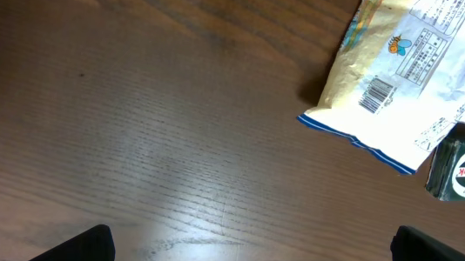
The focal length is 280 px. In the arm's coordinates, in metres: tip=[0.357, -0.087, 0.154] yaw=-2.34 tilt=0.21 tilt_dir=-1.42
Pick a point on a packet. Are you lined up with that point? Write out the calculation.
Packet: at (434, 36)
Where the gripper would land: (225, 127)
Offset right in the picture ~ 0.152 m
Offset up in the picture ~ 0.077 m
Picture right, in the arm's axes = (cos(yaw), sin(yaw)) = (cos(-2.34), sin(-2.34)) = (-0.696, -0.718)
Picture up, in the arm's axes = (-sin(yaw), cos(yaw)) = (0.718, -0.696)
Move = offset right * picture right + offset up * picture up = 0.152 * (-0.696, -0.718) + 0.077 * (0.718, -0.696) = (-0.051, -0.163) m
Target = tip + move = (0.357, -0.087) + (-0.051, -0.163) = (0.306, -0.250) m
Distance to move = sqrt((-0.051)**2 + (-0.163)**2) = 0.171 m
Lined up (within 0.02 m)? 0.171 >= 0.02, so no
